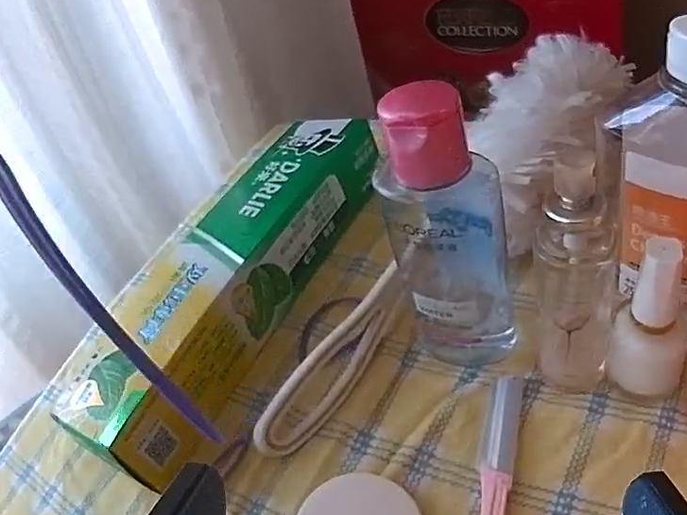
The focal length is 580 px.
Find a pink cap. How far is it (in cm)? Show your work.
Pixel: (424, 139)
Endpoints: (385, 145), (462, 125)
Size in pixels = √((462 - 385)² + (145 - 125)²) = 80 px
Real size ≈ 2.6 cm
Distance = focal length × real size / size in pixels = 580 × 2.6 / 80 = 18.9 cm
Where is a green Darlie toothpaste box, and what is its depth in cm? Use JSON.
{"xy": [209, 297], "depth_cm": 25.0}
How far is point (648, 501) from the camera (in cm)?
9.9
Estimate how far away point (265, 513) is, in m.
0.221
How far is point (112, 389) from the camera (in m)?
0.225
